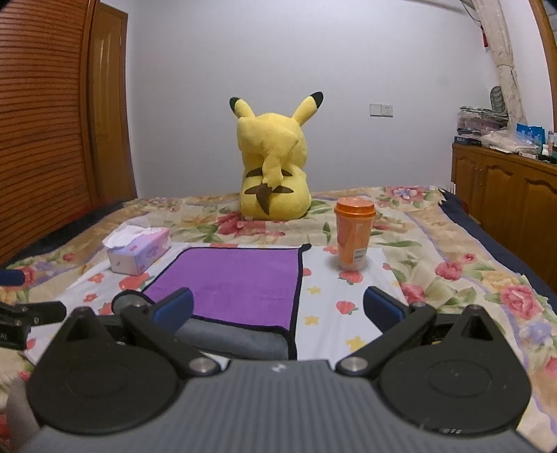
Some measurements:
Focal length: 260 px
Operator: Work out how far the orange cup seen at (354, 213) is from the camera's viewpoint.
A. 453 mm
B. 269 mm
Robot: A.
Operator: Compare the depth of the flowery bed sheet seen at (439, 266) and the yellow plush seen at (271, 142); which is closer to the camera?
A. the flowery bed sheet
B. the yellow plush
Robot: A.
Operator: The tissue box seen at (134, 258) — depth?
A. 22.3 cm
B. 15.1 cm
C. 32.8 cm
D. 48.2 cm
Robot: D.
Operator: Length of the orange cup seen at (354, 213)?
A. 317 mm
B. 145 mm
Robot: B.
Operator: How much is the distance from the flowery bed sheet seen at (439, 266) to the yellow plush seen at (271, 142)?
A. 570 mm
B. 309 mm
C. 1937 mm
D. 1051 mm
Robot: A.
